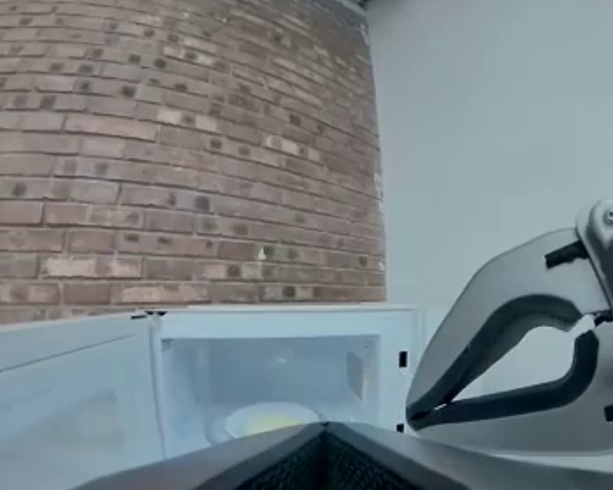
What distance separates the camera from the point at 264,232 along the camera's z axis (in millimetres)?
764

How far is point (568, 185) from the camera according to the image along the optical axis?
54.5cm

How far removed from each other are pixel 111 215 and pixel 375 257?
848mm

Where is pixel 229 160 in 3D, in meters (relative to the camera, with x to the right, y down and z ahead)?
(-0.216, -0.240, 0.743)

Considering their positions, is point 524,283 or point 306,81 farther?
point 306,81

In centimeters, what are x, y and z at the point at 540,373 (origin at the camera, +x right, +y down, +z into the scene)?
(66.9, 33.8, 53.0)

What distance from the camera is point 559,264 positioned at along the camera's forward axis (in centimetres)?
7.8

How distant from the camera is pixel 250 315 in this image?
0.293m

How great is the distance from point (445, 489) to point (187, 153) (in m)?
0.788

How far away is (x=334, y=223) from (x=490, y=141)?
0.594 m

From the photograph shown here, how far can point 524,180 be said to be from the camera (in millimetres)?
653

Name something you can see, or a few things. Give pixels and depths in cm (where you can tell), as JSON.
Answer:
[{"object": "brick wall", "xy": [122, 150], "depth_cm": 59.1}, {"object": "plate", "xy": [269, 417]}]

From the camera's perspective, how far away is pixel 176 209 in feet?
2.109

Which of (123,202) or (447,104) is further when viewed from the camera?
(447,104)

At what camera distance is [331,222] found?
0.906m

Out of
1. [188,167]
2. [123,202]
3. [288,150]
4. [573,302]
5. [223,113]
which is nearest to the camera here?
[573,302]

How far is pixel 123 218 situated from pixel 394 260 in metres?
0.887

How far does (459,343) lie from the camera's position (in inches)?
3.88
